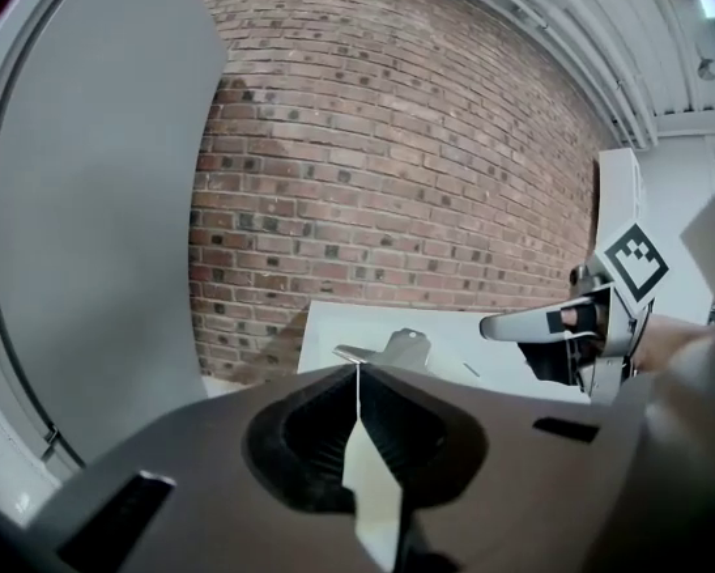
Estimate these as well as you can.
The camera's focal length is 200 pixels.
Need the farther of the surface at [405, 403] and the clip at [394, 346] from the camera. the clip at [394, 346]
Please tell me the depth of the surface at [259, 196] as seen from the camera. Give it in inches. 20.4 inches
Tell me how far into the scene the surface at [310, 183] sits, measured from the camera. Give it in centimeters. 53.6 centimeters
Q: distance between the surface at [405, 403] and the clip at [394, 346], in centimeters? 19.7 centimeters
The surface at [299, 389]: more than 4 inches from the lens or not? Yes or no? no
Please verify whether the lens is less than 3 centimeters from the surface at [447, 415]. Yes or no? no
